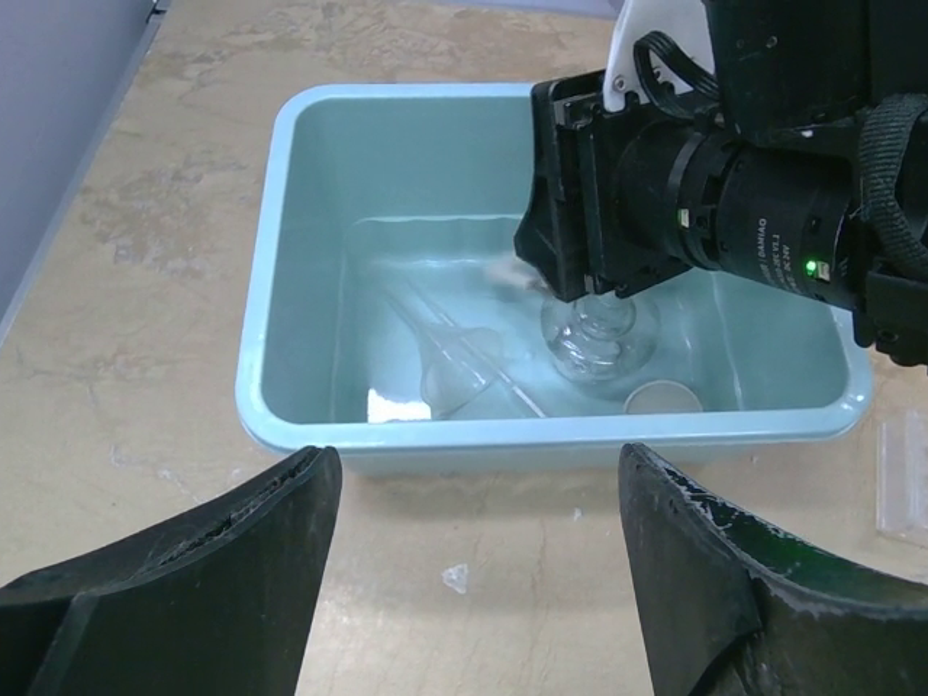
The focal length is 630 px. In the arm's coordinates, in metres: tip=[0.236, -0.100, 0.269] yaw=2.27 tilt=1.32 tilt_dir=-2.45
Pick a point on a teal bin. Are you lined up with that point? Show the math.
Teal bin: pixel (395, 196)
Going straight down, the gripper lands at: (474, 587)
Gap right in the picture ≈ -0.061 m
Gap up in the picture ≈ 0.237 m
Picture right, in the arm's axes = (cos(yaw), sin(yaw)) = (cos(2.27), sin(2.27)) = (-0.644, 0.765)
Picture up, in the arm's axes = (-sin(yaw), cos(yaw)) = (-0.765, -0.644)
Move = gap right × picture right + gap up × picture up = -0.061 × (-0.644, 0.765) + 0.237 × (-0.765, -0.644) = (-0.142, -0.199) m
New position = tip + move = (0.236, -0.100) + (-0.142, -0.199) = (0.094, -0.299) m
Distance to move = √((-0.142)² + (-0.199)²) = 0.244 m
Lined up (within 0.02 m)? 0.244 ≥ 0.02, so no
